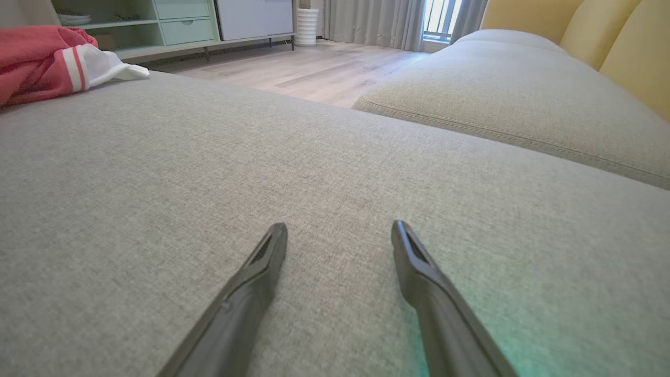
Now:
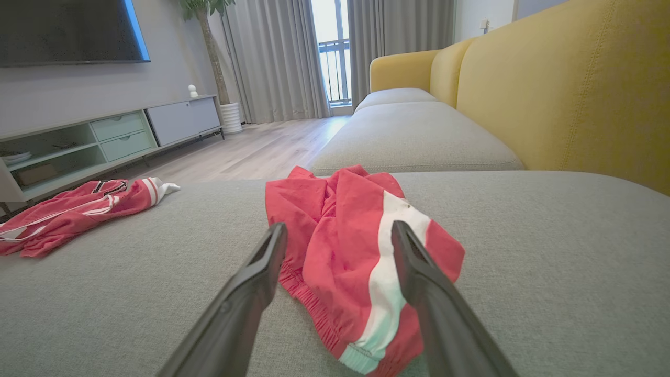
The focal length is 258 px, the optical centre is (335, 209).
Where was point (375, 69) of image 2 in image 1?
[494, 2]
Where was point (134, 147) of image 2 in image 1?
[196, 35]
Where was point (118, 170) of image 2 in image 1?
[179, 59]
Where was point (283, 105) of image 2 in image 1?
[369, 25]
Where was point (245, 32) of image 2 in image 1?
out of view
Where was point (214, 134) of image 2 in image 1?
[285, 43]
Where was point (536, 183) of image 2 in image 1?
out of view
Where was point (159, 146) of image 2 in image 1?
[221, 41]
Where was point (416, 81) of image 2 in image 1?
[545, 27]
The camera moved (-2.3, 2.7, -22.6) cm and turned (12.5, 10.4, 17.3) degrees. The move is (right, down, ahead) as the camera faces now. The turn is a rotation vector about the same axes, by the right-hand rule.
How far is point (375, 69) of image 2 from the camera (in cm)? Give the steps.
Same point in image 1: (494, 2)
Lens distortion: too large to triangulate
Estimated depth ≈ 264.5 cm
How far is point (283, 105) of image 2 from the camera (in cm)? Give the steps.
Same point in image 1: (369, 25)
Lens distortion: small
Corrected for the turn = (369, 25) rotated by (-12.5, -10.4, -17.3) degrees = (279, 103)
Parallax in x = 279 - 283 = -4 px, too small to triangulate
Estimated depth ≈ 385.6 cm
